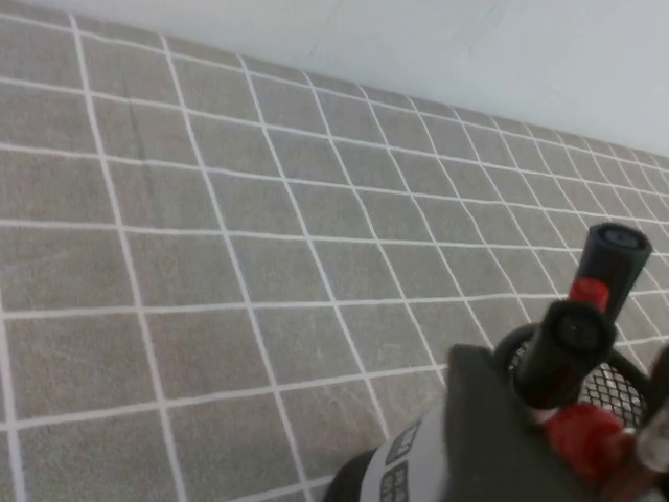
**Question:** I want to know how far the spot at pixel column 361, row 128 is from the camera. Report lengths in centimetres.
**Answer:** ~41.4cm

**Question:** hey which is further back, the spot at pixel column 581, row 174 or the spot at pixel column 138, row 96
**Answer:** the spot at pixel column 581, row 174

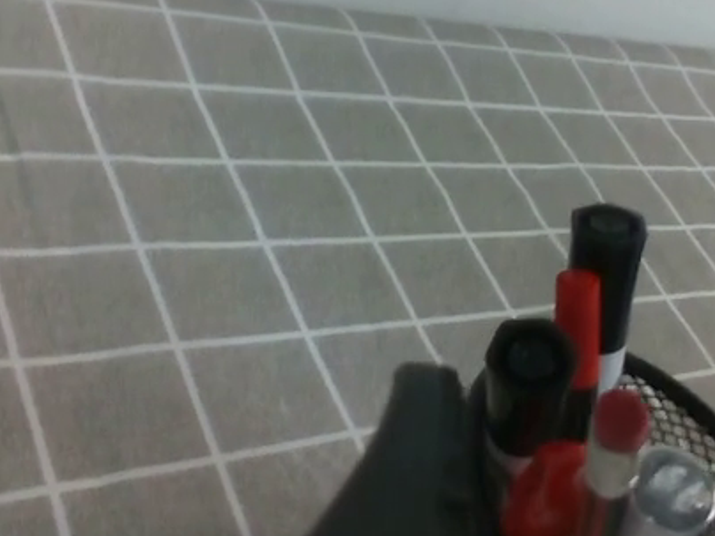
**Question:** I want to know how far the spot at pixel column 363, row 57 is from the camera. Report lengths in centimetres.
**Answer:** ~48.3cm

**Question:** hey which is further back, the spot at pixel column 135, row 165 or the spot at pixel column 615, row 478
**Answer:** the spot at pixel column 135, row 165

